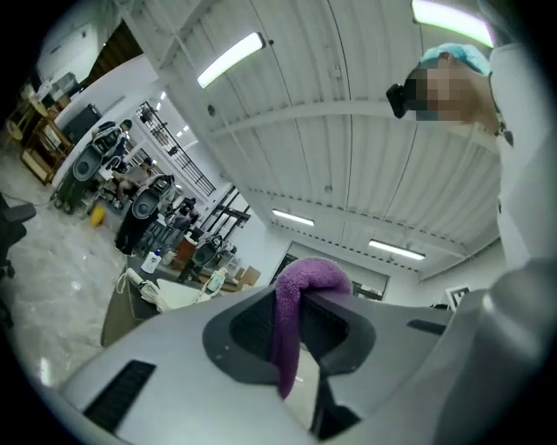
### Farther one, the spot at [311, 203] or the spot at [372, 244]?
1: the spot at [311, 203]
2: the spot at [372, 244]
1

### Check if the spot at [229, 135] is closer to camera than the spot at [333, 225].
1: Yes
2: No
1

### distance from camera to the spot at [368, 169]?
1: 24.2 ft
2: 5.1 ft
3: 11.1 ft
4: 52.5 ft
2

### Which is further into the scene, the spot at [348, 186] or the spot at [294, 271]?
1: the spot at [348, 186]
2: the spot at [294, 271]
1

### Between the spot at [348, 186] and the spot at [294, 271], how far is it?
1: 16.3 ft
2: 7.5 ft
2

